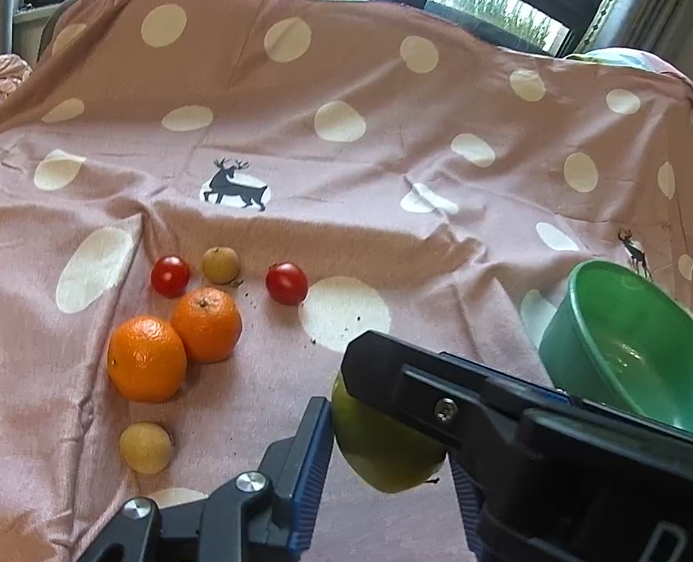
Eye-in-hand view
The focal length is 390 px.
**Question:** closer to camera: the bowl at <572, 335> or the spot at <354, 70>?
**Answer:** bowl at <572, 335>

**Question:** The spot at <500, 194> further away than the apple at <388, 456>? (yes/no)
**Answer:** Yes

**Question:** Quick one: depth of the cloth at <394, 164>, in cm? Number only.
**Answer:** 44.6

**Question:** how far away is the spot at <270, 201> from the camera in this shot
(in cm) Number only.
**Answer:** 34.6

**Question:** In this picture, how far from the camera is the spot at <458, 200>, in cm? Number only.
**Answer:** 42.2

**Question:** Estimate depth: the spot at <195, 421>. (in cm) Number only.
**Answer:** 18.7

